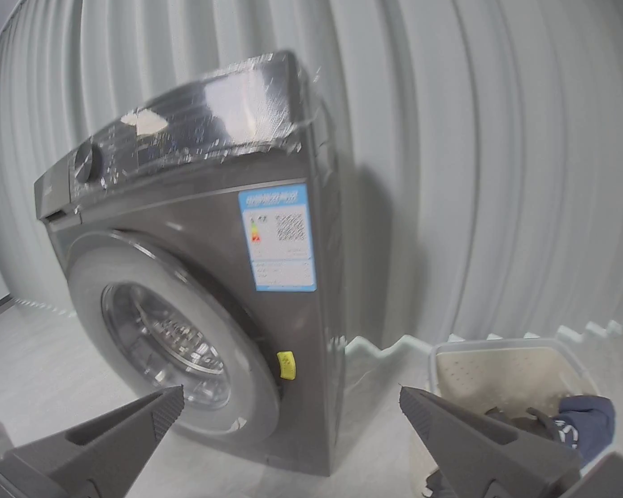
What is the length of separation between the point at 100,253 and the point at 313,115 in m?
0.318

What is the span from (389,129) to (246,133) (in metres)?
0.563

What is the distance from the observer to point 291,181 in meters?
0.204

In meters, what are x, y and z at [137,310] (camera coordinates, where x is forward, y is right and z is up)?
(0.410, -0.375, -0.128)

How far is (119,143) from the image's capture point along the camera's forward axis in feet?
0.704

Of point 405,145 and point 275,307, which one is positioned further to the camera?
point 405,145

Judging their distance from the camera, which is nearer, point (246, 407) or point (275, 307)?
point (275, 307)

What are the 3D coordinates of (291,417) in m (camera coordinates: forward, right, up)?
(0.334, -0.029, -0.284)

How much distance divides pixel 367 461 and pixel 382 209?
735mm

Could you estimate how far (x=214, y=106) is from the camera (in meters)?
0.187

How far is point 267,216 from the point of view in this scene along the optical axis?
21.9 cm

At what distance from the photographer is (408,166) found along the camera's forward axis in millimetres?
671

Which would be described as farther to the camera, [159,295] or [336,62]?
[336,62]

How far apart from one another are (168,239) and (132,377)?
15.83 inches

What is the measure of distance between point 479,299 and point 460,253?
239mm

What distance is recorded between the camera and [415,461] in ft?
1.356

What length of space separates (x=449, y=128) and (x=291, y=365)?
75.3 cm

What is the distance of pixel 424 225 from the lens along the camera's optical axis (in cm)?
77.0

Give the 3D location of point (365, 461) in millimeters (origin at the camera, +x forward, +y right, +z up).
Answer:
(479, 166, -574)

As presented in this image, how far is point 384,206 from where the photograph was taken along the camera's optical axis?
0.705 metres

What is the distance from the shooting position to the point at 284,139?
0.602ft

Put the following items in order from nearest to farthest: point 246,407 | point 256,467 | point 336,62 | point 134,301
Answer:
point 246,407 < point 134,301 < point 256,467 < point 336,62

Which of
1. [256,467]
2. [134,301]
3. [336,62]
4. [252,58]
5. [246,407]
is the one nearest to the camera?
[252,58]
